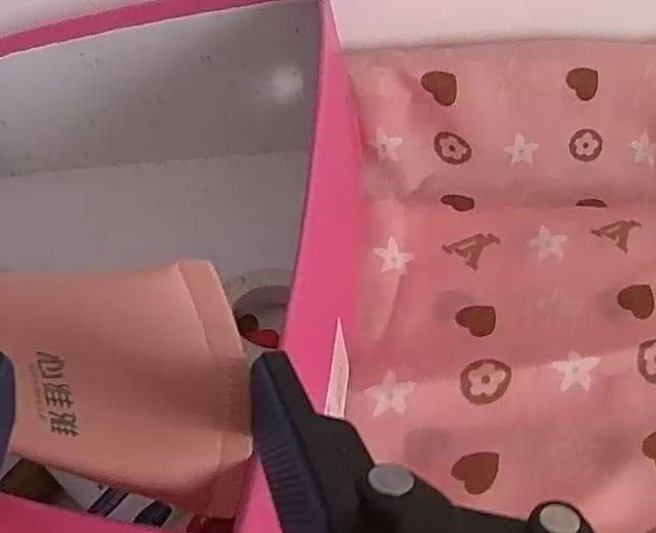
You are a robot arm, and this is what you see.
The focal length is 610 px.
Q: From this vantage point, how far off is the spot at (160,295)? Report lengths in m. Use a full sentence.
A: Relative to the camera, the spot at (160,295) sits at a depth of 0.121 m.
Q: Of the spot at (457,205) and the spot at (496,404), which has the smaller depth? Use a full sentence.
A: The nearer to the camera, of the spot at (457,205) and the spot at (496,404), is the spot at (496,404).
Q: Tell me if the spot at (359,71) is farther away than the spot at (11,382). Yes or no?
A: yes
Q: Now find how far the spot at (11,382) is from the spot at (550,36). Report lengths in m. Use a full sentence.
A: The real-world distance between the spot at (550,36) and the spot at (11,382) is approximately 0.307 m.
